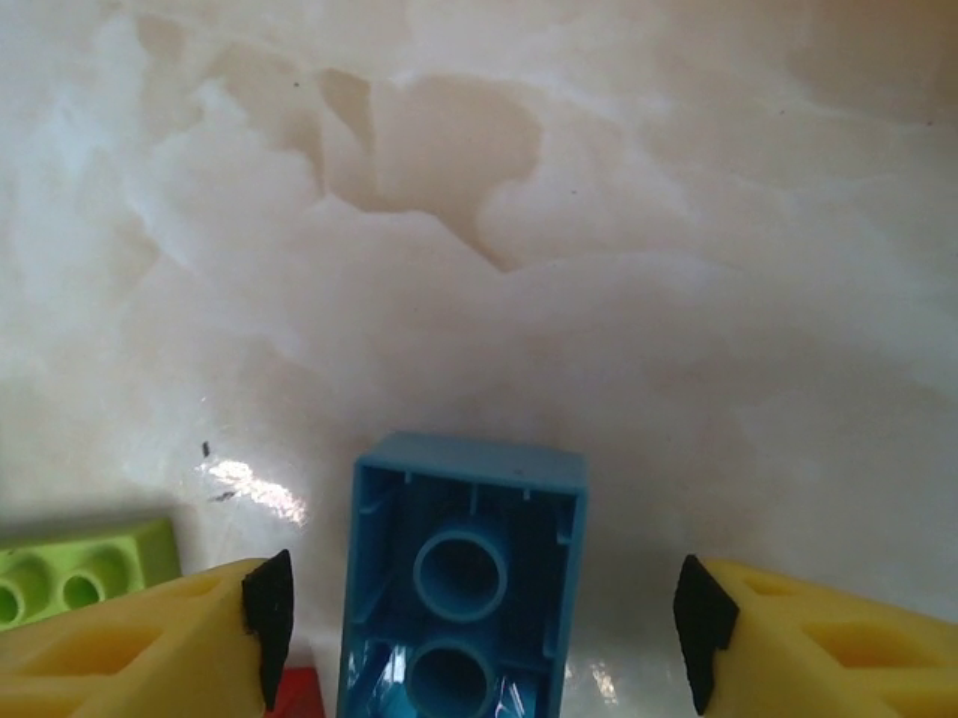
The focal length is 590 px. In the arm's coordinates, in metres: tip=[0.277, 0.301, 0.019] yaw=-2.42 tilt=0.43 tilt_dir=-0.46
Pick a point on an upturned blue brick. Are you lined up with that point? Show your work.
Upturned blue brick: pixel (463, 584)
Going straight down, the gripper lands at: (483, 587)
Gap right in the picture ≈ -0.002 m
Gap up in the picture ≈ 0.004 m
Picture right, in the arm's axes = (cos(yaw), sin(yaw)) = (cos(-2.42), sin(-2.42)) = (-0.751, -0.661)
Picture up, in the arm's axes = (-sin(yaw), cos(yaw)) = (0.661, -0.751)
Move = gap right × picture right + gap up × picture up = -0.002 × (-0.751, -0.661) + 0.004 × (0.661, -0.751) = (0.004, -0.002) m
Target = tip + move = (0.277, 0.301) + (0.004, -0.002) = (0.281, 0.299) m
Distance to move = √(0.004² + (-0.002)²) = 0.004 m
Lined up (within 0.02 m)? 0.004 < 0.02, so yes
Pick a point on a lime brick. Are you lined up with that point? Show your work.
Lime brick: pixel (75, 576)
Going straight down, the gripper lands at: (483, 587)
Gap right in the picture ≈ -0.071 m
Gap up in the picture ≈ -0.001 m
Picture right, in the arm's axes = (cos(yaw), sin(yaw)) = (cos(-2.42), sin(-2.42)) = (-0.751, -0.661)
Picture up, in the arm's axes = (-sin(yaw), cos(yaw)) = (0.661, -0.751)
Move = gap right × picture right + gap up × picture up = -0.071 × (-0.751, -0.661) + (-0.001) × (0.661, -0.751) = (0.053, 0.048) m
Target = tip + move = (0.277, 0.301) + (0.053, 0.048) = (0.330, 0.349) m
Distance to move = √(0.053² + 0.048²) = 0.072 m
Lined up (within 0.02 m)? 0.072 ≥ 0.02, so no
